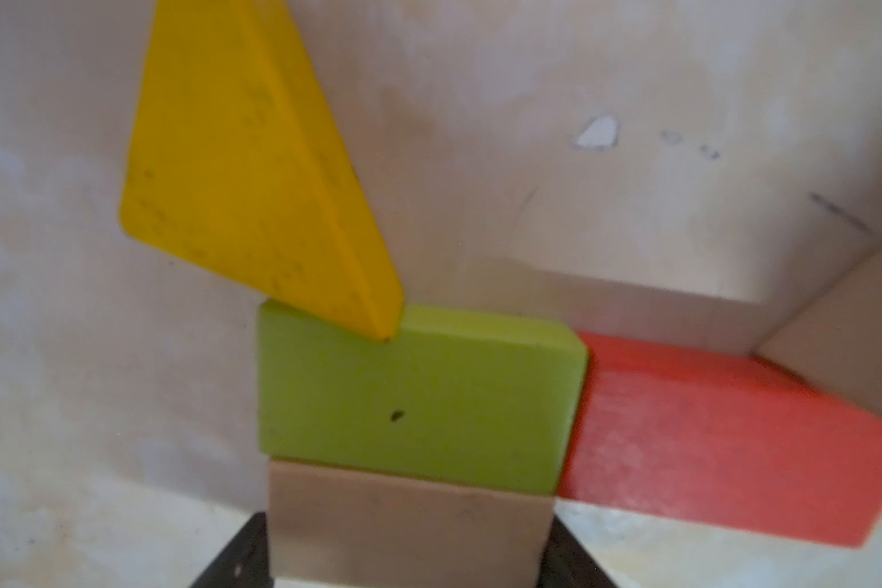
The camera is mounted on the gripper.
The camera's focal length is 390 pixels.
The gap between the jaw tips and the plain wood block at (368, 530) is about 17 mm.
